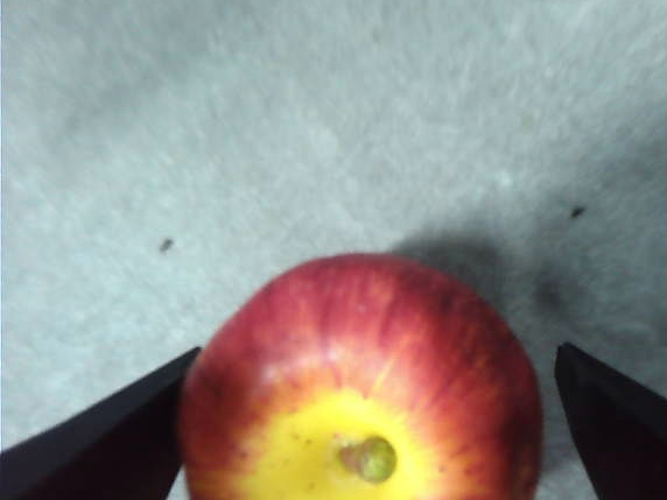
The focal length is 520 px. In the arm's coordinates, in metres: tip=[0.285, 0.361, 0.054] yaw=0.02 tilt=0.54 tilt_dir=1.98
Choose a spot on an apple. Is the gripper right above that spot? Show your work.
Apple: at (363, 391)
Where the gripper would land: (386, 362)
Gap right in the picture ~ 0.005 m (measured in the arm's xy plane; from this camera angle, the point appears left of the landing spot)
Gap up in the picture ~ 0.001 m
Picture right, in the arm's axes = (cos(yaw), sin(yaw)) = (cos(0.02), sin(0.02)) = (1.000, 0.020)
Picture up, in the arm's axes = (-sin(yaw), cos(yaw)) = (-0.020, 1.000)
Move = gap right * picture right + gap up * picture up = 0.005 * (1.000, 0.020) + 0.001 * (-0.020, 1.000) = (0.005, 0.001) m
Target = tip + move = (0.285, 0.361) + (0.005, 0.001) = (0.290, 0.362) m
Length of the move = sqrt(0.005**2 + 0.001**2) = 0.005 m
Lined up (within 0.02 m)? 0.005 < 0.02, so yes
